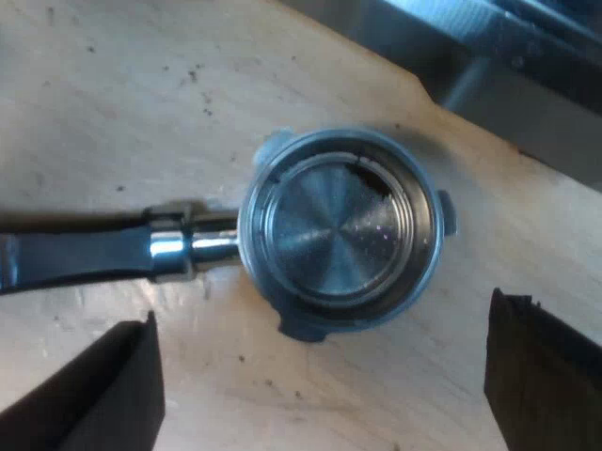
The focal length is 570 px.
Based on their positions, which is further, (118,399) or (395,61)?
(395,61)

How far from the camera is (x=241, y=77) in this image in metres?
0.203

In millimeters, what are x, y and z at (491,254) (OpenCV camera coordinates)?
(64, 6, 203)

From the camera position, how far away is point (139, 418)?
10.3 cm

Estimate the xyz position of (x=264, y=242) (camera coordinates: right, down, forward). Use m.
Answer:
(-0.014, 0.002, 0.177)

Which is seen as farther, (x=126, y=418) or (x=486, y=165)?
(x=486, y=165)

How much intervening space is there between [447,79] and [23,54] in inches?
5.80

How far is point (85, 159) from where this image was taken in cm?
20.6

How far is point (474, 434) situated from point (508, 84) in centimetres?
12.3

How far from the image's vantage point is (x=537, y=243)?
0.202 metres

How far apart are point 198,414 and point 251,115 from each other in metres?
0.110

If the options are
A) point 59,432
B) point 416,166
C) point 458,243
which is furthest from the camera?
point 458,243

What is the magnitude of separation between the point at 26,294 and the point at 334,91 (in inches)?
5.21

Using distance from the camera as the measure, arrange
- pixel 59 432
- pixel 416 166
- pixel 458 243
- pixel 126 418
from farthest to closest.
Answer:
pixel 458 243
pixel 416 166
pixel 126 418
pixel 59 432

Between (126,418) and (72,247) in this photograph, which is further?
(72,247)

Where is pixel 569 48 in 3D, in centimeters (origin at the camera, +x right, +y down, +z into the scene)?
(6.3, -4.5, 14.0)

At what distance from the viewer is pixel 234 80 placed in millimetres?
203

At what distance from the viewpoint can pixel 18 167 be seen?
0.207 m

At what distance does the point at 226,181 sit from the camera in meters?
0.205

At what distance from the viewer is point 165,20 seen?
0.203 m

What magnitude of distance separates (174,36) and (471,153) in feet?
0.368

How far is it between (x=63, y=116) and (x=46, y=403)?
0.147m

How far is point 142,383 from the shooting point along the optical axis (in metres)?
0.105
